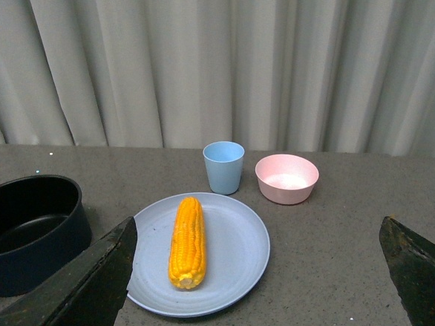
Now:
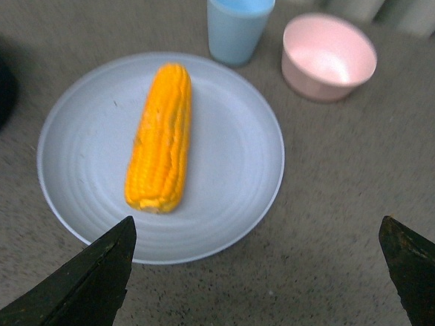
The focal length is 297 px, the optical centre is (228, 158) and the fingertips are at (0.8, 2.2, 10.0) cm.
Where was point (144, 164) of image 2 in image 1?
[179, 252]
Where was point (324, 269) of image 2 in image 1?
[316, 312]
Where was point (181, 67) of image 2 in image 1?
[194, 198]
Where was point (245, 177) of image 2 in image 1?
[247, 259]
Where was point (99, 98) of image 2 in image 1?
[144, 227]
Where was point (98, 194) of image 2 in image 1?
[149, 285]
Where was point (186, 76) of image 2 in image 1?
[198, 203]
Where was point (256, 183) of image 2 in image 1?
[255, 261]
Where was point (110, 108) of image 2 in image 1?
[152, 232]
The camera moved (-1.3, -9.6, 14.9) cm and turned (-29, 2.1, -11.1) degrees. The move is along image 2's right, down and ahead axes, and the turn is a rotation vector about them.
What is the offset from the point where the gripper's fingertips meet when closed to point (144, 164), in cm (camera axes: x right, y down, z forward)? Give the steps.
Match in image 1: (179, 252)
Lens distortion: small
Corrected for the turn = (179, 252) rotated by (29, -2.1, 11.1) degrees = (166, 87)
Parallax in y = 87 - 164 = -77 px
Pixels from centre = 87 - 158 = -71 px
Depth = (focal length * move down - pixels from centre * move ahead) / parallax = (297 * (-9.6) - (-71) * 14.9) / (-77) = (-2851.2 - (-1057.9)) / (-77) = -1793.3 / (-77) = 23.3 cm
Right of the camera = (x - centre x) * depth / focal length = (144 - 228) * 23.3 / 297 = -6.6 cm
Down from the camera = (y - centre y) * depth / focal length = (164 - 158) * 23.3 / 297 = 0.5 cm
From the fingertips = (right, down, depth) - fingertips = (-6.6, 0.5, 23.3) - (0.8, 2.2, 10.0) = (-7.4, -1.7, 13.3) cm
Would the fingertips close on that exact spot? no
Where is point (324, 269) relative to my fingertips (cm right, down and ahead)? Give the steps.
Match in image 1: (316, 312)
Lens distortion: small
Corrected for the turn = (316, 312) rotated by (29, -2.1, 11.1) degrees = (281, 161)
Parallax in y = 161 - 269 = -108 px
Pixels from centre = 161 - 158 = 3 px
Depth = (focal length * move down - pixels from centre * move ahead) / parallax = (297 * (-9.6) - 3 * 14.9) / (-108) = (-2851.2 - 44.7) / (-108) = -2895.9 / (-108) = 26.8 cm
Right of the camera ~ 8.7 cm
Down from the camera ~ 10.2 cm
From the fingertips = (right, down, depth) - fingertips = (8.7, 10.2, 26.8) - (0.8, 2.2, 10.0) = (7.9, 8.0, 16.8) cm
Would the fingertips close on that exact spot? no
